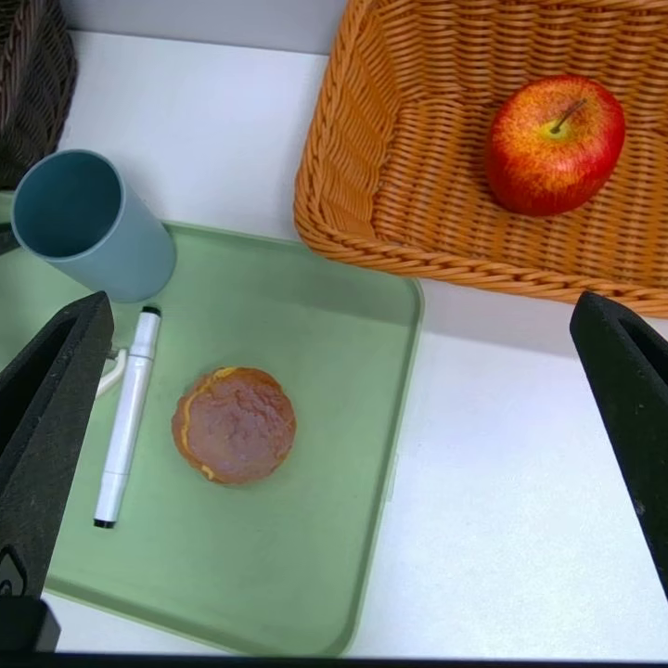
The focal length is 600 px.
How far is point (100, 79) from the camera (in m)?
0.511
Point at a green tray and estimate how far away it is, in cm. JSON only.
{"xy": [231, 564], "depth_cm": 38.9}
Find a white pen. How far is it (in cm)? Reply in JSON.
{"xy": [136, 374], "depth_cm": 42.1}
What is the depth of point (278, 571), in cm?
38.4
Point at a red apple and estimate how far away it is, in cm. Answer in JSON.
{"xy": [557, 135], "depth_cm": 34.7}
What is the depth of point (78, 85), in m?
0.512
